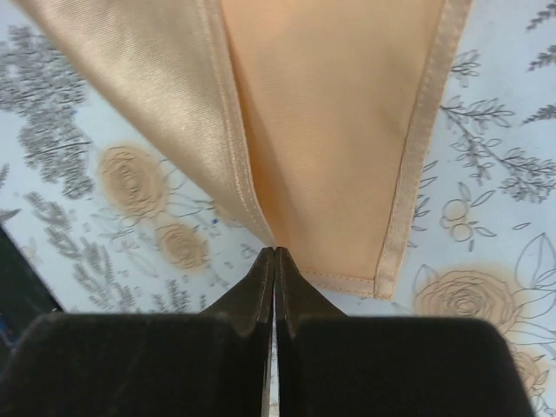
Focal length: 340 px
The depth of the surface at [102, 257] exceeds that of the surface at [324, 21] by 0.078 m.
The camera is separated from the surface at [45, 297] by 0.237 m.
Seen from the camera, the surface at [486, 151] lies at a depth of 0.128 m.
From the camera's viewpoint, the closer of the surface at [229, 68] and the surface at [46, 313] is the surface at [229, 68].
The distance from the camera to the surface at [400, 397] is 0.029 m.
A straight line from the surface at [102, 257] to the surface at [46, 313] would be 0.087 m long.
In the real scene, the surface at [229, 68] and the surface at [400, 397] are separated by 0.137 m, point to point.
